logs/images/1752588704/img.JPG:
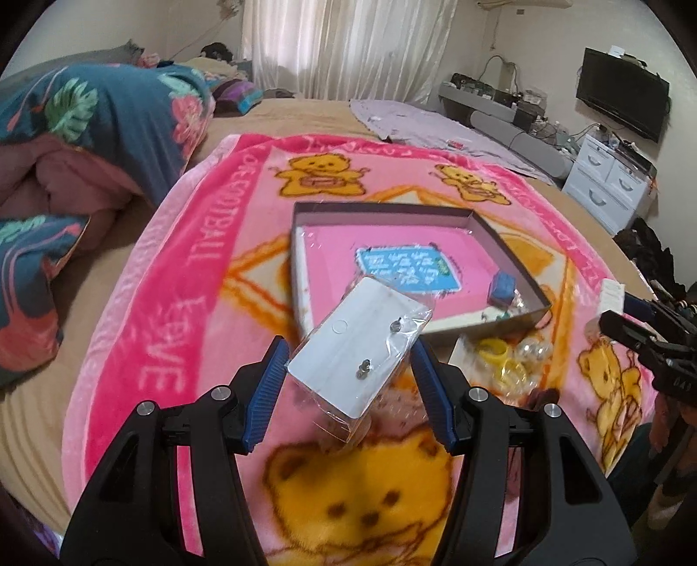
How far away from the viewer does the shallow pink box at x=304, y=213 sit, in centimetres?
37.4

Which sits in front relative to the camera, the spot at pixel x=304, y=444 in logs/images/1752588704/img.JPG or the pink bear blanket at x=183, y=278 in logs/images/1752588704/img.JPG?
spot at pixel x=304, y=444 in logs/images/1752588704/img.JPG

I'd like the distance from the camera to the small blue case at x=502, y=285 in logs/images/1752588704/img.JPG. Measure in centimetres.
29.8

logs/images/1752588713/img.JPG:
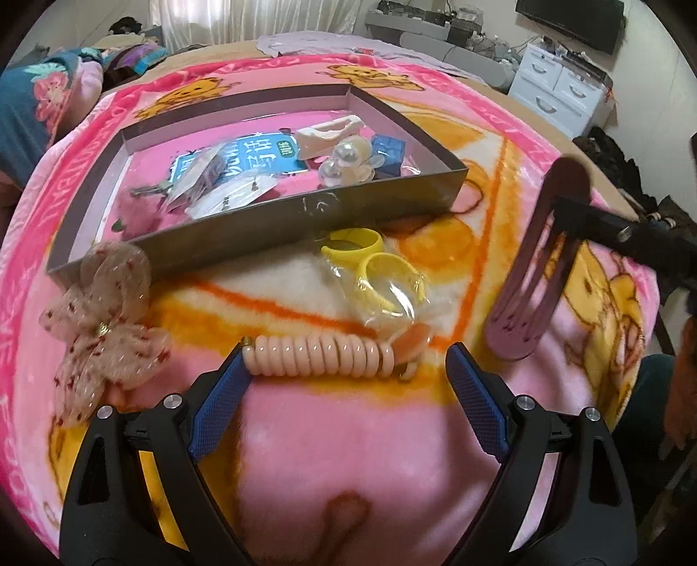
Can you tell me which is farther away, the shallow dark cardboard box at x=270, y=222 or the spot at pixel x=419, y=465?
shallow dark cardboard box at x=270, y=222

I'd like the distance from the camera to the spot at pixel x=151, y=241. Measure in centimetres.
10.9

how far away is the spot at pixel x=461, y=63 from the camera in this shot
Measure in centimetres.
129.9

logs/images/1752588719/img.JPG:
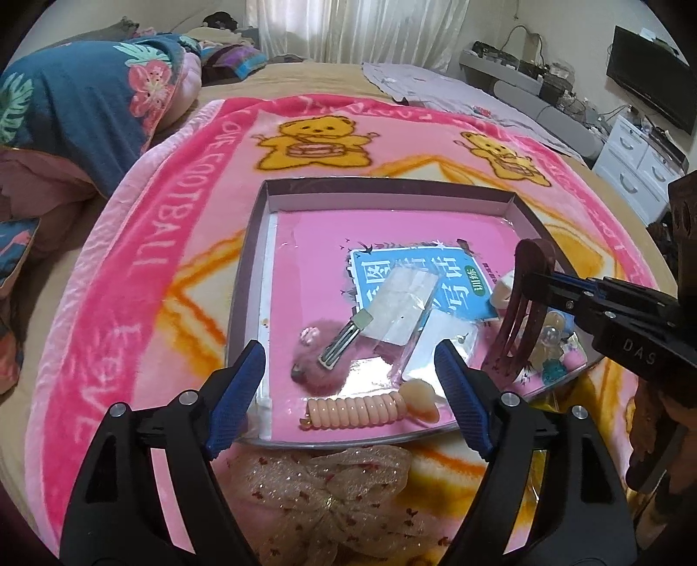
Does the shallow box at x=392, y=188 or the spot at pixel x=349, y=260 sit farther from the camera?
shallow box at x=392, y=188

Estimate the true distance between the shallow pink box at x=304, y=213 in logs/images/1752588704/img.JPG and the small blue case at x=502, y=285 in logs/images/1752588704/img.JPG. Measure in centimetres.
28.6

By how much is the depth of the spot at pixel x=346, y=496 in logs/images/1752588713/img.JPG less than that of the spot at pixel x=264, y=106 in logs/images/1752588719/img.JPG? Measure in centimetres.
35.9

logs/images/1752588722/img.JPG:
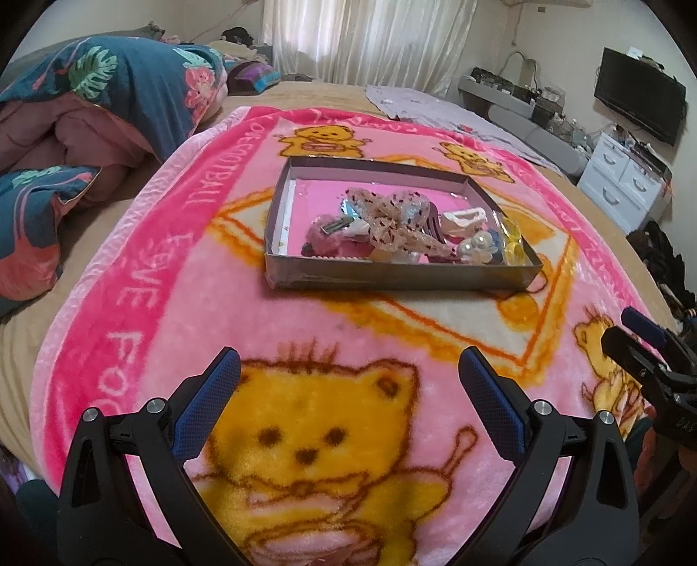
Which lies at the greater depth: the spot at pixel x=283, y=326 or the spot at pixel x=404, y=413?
spot at pixel x=283, y=326

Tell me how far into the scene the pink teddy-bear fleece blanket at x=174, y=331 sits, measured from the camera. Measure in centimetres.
19.0

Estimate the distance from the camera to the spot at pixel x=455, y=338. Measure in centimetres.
21.8

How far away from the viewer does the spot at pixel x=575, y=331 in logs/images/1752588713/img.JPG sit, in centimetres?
14.5

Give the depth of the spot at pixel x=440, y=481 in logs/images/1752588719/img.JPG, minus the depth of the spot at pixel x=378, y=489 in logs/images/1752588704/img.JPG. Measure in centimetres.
-2.8

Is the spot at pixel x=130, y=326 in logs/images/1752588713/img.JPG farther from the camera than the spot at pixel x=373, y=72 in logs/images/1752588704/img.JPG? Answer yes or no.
no

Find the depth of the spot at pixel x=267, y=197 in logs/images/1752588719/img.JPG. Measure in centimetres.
25.2

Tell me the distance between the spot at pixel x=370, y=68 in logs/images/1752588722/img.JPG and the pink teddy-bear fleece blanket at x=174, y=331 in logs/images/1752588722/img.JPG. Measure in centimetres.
283.2

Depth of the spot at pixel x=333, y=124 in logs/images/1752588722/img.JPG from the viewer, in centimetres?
59.3

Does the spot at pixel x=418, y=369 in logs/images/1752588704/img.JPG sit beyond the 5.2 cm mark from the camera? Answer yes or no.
yes

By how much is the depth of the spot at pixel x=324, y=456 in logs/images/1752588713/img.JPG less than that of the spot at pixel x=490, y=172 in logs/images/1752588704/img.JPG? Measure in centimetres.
62.9

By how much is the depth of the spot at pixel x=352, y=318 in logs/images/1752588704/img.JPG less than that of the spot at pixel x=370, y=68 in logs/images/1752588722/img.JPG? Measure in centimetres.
192.5

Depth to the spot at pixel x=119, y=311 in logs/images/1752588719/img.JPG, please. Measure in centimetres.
18.1

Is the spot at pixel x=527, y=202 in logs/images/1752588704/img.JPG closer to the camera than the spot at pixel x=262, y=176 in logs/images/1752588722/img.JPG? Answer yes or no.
no

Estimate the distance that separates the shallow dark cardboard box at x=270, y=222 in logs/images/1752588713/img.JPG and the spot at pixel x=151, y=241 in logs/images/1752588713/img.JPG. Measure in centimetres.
6.6

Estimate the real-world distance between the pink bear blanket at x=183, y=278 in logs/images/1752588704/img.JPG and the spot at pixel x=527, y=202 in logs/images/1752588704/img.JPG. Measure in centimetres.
79.3

